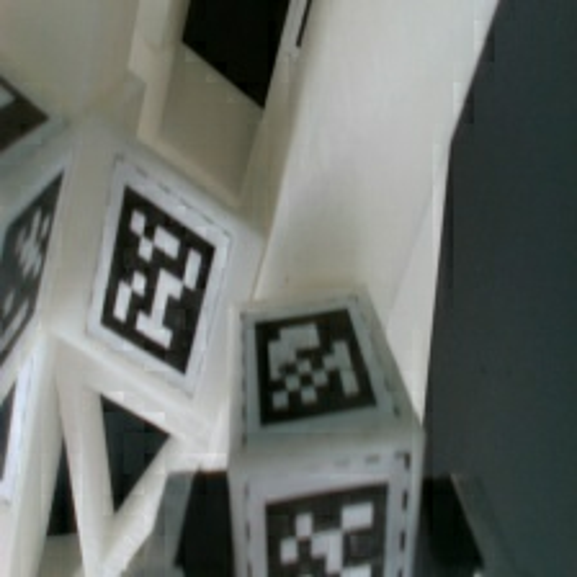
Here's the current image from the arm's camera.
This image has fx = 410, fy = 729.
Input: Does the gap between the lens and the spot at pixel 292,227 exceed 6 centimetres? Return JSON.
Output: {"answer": true}
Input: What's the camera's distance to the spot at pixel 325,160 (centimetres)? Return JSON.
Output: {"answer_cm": 8.8}
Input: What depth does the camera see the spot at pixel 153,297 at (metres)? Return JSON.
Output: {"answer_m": 0.093}
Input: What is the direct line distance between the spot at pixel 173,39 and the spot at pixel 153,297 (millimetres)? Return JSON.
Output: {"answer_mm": 90}
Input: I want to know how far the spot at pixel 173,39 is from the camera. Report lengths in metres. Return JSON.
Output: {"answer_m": 0.162}
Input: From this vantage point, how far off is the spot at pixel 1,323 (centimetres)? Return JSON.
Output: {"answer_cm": 7.3}
